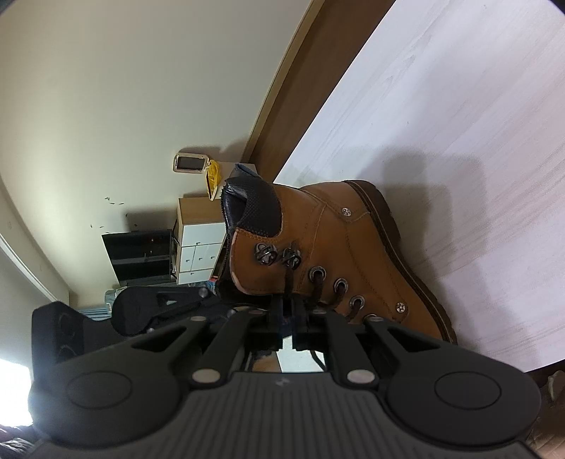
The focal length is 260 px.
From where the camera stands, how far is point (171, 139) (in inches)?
67.64

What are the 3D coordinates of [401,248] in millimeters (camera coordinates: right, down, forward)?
(123, 8, 254)

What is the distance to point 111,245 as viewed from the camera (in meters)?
2.21

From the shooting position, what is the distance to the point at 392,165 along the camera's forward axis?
0.812ft

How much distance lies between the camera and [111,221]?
2.12 m

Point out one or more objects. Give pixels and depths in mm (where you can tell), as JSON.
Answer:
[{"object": "white table", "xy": [459, 141], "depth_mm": 178}, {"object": "tan leather boot", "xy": [317, 239]}, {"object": "white cabinet", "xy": [199, 250], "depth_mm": 2536}]

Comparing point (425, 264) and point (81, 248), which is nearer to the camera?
point (425, 264)

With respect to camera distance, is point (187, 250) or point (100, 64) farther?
point (187, 250)

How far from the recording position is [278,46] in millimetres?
1360

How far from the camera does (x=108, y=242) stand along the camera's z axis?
84.47 inches

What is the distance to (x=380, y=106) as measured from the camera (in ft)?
0.81

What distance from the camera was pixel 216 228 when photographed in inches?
92.57

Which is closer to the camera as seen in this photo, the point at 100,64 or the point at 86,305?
the point at 100,64

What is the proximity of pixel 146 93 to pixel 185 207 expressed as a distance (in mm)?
1113

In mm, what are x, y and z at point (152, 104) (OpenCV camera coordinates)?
(-861, -897, 1391)

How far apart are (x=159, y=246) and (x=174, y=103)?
1576mm

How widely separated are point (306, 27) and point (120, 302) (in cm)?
181.1

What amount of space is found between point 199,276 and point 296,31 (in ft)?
8.70
